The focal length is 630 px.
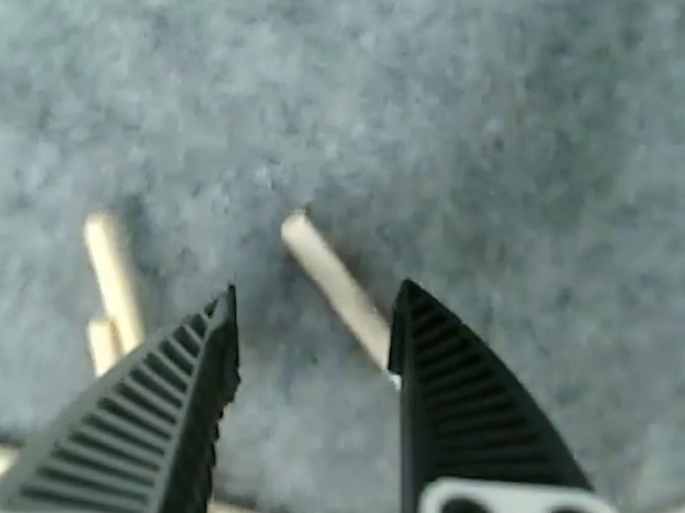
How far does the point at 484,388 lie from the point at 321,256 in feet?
0.14

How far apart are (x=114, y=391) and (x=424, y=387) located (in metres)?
0.05

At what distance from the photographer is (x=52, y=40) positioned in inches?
4.11

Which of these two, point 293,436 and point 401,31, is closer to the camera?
point 401,31

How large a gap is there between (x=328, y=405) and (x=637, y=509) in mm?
88

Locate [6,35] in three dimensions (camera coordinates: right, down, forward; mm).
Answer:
(-57, -37, 103)

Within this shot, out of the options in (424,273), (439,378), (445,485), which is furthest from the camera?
(424,273)

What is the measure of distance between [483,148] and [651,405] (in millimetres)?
79

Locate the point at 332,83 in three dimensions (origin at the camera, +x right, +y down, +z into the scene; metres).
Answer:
(-0.002, -0.032, 0.116)

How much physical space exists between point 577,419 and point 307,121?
0.315ft

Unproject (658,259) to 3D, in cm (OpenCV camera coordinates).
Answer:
(6.8, 0.0, 14.2)

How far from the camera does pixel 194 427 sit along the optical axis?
0.10 m

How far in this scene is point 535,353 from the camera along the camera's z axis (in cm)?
14.6

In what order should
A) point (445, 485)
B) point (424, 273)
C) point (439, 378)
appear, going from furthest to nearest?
1. point (424, 273)
2. point (439, 378)
3. point (445, 485)

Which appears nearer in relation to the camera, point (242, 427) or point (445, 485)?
point (445, 485)

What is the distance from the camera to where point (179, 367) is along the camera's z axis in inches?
4.16

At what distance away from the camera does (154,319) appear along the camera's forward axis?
127 millimetres

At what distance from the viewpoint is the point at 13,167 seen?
11.1cm

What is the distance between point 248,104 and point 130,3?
2.6 cm

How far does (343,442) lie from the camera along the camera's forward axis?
147 mm

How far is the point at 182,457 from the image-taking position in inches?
3.50

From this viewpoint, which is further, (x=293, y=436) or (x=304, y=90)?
(x=293, y=436)

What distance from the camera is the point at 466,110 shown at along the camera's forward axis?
0.12 m
